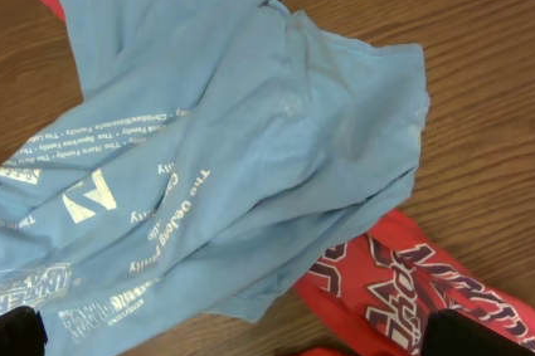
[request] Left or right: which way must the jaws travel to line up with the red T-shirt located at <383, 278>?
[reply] right
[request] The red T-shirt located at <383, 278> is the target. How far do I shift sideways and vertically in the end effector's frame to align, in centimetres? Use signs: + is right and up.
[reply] (11.1, -12.1)
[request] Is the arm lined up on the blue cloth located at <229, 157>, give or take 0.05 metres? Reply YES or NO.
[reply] YES
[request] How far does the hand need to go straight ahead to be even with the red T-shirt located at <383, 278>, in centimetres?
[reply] 17.5
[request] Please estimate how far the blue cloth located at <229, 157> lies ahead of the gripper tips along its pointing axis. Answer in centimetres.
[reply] 20.3
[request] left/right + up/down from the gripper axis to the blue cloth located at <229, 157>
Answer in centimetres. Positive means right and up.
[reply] (-0.4, -3.6)
